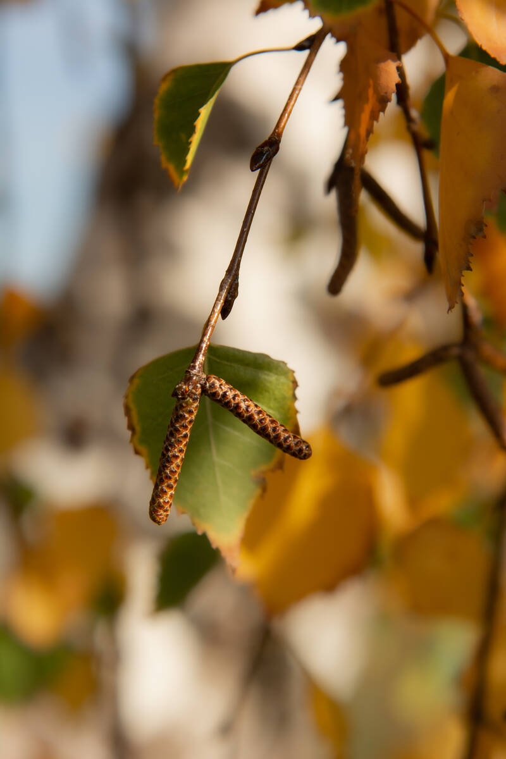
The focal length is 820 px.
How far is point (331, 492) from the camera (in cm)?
18.7
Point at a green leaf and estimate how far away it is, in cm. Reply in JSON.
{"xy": [213, 435], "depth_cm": 12.9}
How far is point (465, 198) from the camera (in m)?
0.11
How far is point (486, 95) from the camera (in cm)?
11.7
